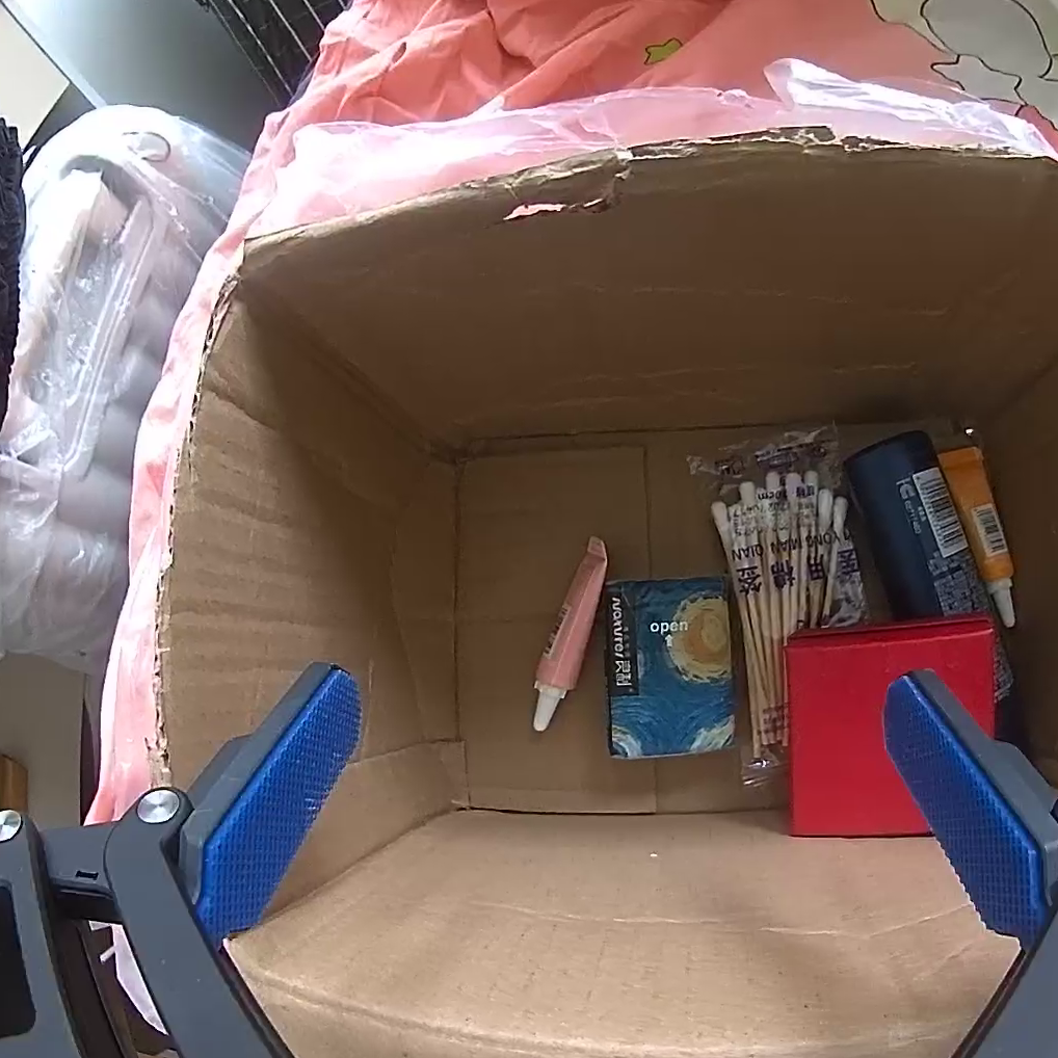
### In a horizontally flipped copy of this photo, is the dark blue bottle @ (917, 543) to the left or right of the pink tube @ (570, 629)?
Left

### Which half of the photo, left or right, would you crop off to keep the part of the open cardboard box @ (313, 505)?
Right

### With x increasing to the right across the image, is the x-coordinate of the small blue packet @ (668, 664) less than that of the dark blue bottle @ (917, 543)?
Yes

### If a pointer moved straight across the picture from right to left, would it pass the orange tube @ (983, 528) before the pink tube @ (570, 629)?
Yes

